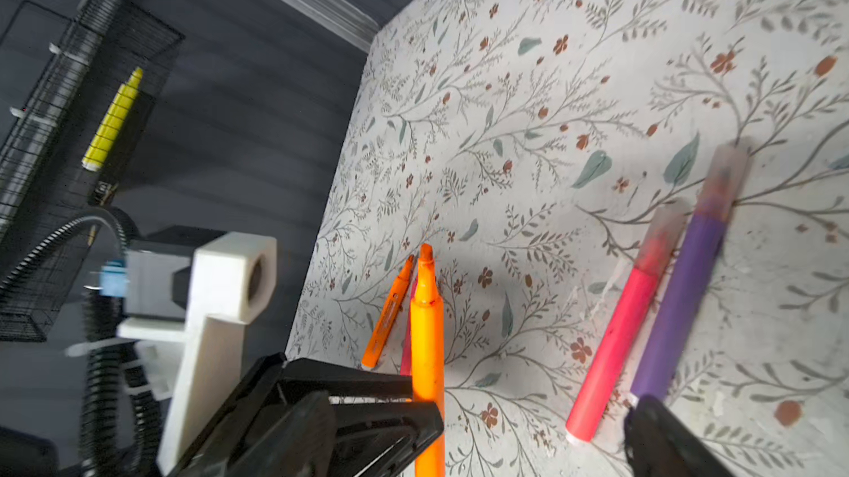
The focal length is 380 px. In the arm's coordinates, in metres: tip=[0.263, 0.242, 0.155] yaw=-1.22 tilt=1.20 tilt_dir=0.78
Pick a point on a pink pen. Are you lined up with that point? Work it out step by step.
Pink pen: at (667, 226)
Going straight down, the gripper lands at: (699, 428)
Gap right in the picture ~ 0.014 m, after correcting for the viewing angle (in raw pixels, the point is left of the landing spot)
Gap up in the picture ~ 0.092 m
Picture right, in the arm's axes = (cos(yaw), sin(yaw)) = (cos(-1.22), sin(-1.22)) = (0.344, -0.939)
Picture up, in the arm's axes = (-sin(yaw), cos(yaw)) = (0.939, 0.344)
Move = gap right * picture right + gap up * picture up = 0.014 * (0.344, -0.939) + 0.092 * (0.939, 0.344) = (0.091, 0.019) m
New position = tip + move = (0.263, 0.242) + (0.091, 0.019) = (0.354, 0.261) m
Distance to move = sqrt(0.091**2 + 0.019**2) = 0.093 m
Lined up (within 0.02 m)? 0.093 >= 0.02, so no
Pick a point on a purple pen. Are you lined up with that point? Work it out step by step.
Purple pen: at (689, 280)
Going straight down, the gripper lands at: (699, 428)
Gap right in the picture ~ 0.018 m, after correcting for the viewing angle (in raw pixels, the point is left of the landing spot)
Gap up in the picture ~ 0.059 m
Picture right, in the arm's axes = (cos(yaw), sin(yaw)) = (cos(-1.22), sin(-1.22)) = (0.344, -0.939)
Picture up, in the arm's axes = (-sin(yaw), cos(yaw)) = (0.939, 0.344)
Move = gap right * picture right + gap up * picture up = 0.018 * (0.344, -0.939) + 0.059 * (0.939, 0.344) = (0.062, 0.003) m
New position = tip + move = (0.263, 0.242) + (0.062, 0.003) = (0.325, 0.245) m
Distance to move = sqrt(0.062**2 + 0.003**2) = 0.062 m
Lined up (within 0.02 m)? 0.062 >= 0.02, so no
